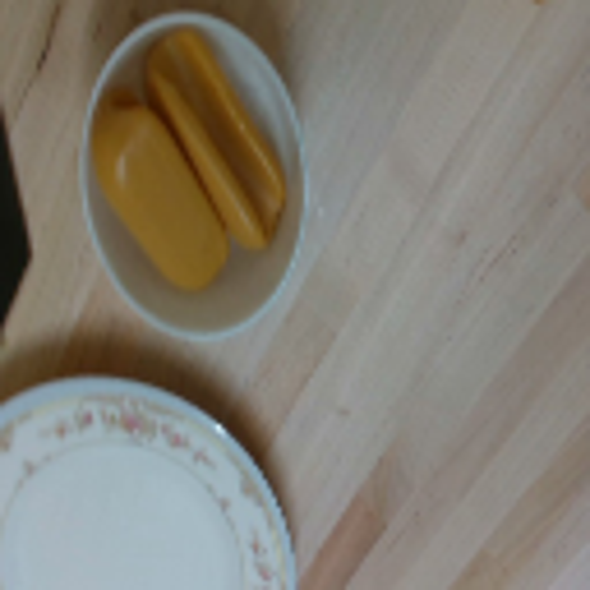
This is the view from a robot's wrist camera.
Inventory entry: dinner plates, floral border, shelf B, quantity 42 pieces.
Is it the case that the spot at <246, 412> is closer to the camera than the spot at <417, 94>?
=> no
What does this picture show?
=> A white bowl holding yellow-orange toy-like pieces sits near a plate with a floral rim on a wooden surface.
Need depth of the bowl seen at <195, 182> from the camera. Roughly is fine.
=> 30cm
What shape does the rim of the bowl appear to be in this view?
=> Oval
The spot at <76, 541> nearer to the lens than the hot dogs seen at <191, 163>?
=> no
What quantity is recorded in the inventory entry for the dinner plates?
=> 42 pieces
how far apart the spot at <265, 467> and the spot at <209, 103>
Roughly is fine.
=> 19cm
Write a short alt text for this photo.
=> Bowl and decorated plate on a light wooden surface, seen from above.
